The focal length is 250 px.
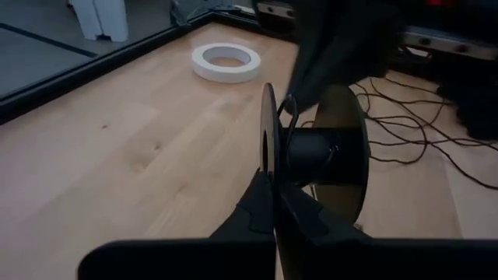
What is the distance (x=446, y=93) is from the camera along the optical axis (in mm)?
436

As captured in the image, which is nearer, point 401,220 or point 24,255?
point 24,255

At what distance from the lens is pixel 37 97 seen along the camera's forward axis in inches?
11.67

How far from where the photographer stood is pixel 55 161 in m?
0.244

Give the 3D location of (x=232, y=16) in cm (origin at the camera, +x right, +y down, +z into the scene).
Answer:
(-4.3, -29.3, 58.6)

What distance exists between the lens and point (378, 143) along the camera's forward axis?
1.054ft

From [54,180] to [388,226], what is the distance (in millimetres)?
312

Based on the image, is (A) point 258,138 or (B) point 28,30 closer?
(A) point 258,138

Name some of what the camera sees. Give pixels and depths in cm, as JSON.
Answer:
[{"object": "small round black puck", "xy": [316, 148], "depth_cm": 12.0}]

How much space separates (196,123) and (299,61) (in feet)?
0.567

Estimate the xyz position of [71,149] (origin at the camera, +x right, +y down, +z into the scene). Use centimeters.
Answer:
(-18.5, 0.7, 25.8)

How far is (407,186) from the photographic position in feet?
0.905

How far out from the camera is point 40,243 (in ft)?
0.614

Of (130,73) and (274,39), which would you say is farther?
(274,39)

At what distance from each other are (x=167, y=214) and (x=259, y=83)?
0.257 meters

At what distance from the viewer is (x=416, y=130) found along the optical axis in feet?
1.166

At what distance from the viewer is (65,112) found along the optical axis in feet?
0.981

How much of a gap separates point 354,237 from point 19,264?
22.9cm
